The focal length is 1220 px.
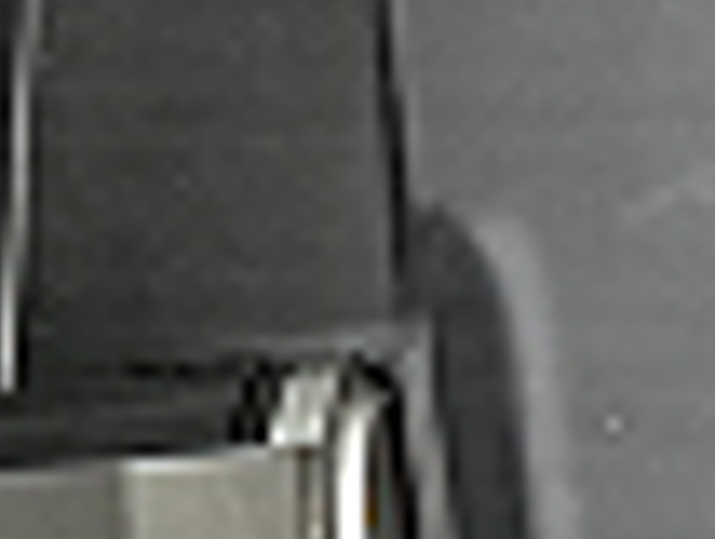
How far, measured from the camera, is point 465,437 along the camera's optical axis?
1.411ft

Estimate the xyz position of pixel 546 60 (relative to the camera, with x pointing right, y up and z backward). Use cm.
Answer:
(6.6, 7.5, -44.4)

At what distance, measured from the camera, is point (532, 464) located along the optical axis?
42.4cm

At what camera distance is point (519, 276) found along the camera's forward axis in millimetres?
436

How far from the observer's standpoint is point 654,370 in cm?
42.1

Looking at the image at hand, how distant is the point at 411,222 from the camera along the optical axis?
456 millimetres

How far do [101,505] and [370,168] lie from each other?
0.239 meters

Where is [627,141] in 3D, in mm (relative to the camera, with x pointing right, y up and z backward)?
(91, 44, -434)

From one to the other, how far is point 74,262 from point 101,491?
27.1 centimetres

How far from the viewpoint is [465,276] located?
0.442m

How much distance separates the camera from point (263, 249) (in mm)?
495

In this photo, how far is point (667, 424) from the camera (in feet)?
1.370

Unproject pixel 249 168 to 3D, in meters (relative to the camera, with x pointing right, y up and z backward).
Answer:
(-0.045, 0.042, -0.502)

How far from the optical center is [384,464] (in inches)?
15.02

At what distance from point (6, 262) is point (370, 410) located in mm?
220
